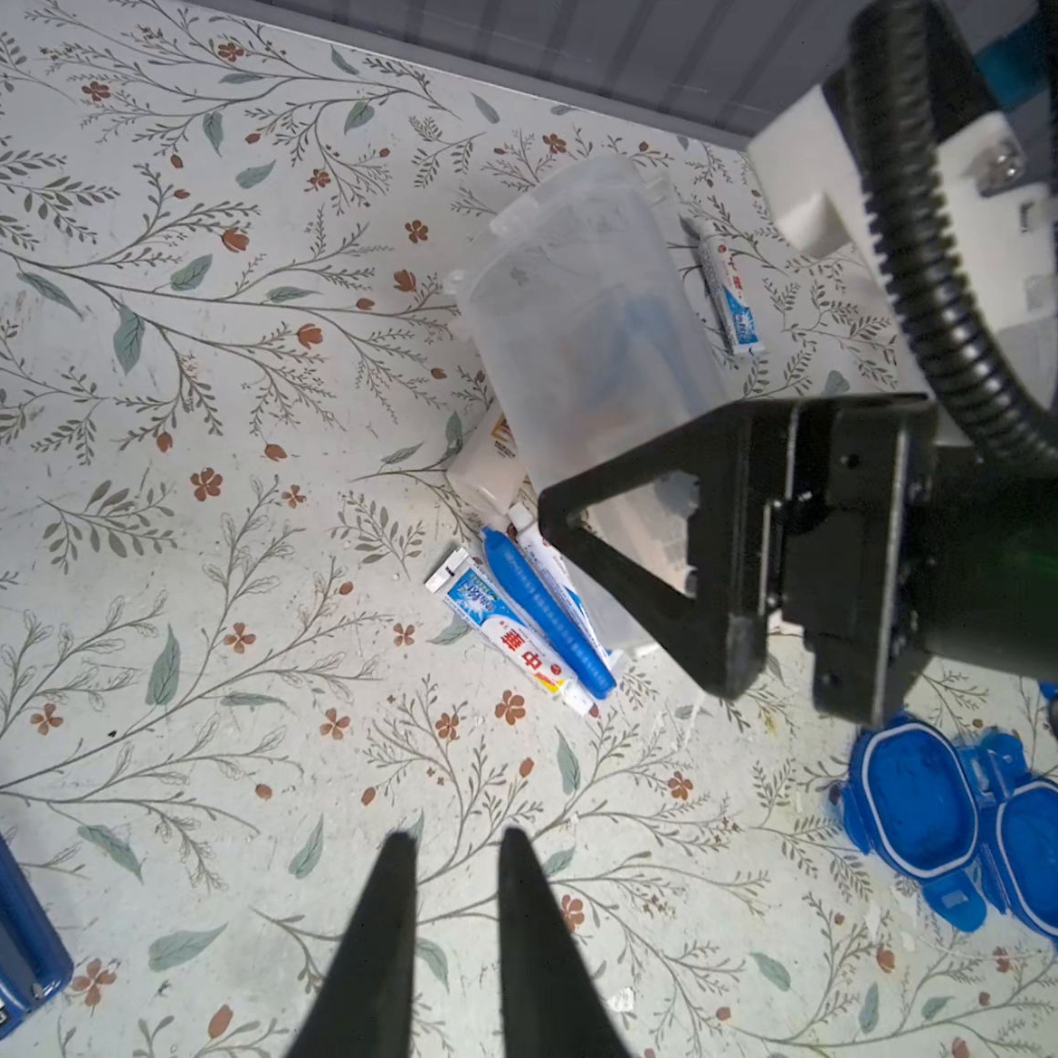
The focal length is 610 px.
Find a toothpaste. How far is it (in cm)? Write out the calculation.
Pixel: (461, 580)
Opposite edges: (441, 564), (577, 682)
Span in pixels = sqrt((577 - 441)^2 + (682 - 564)^2) = 180 px
Actual span: about 9.4 cm
Depth = focal length * actual span / span in pixels = 610 * 9.4 / 180 = 31.9 cm
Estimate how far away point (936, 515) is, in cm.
12.4
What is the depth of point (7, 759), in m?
0.265
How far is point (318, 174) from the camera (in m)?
0.401
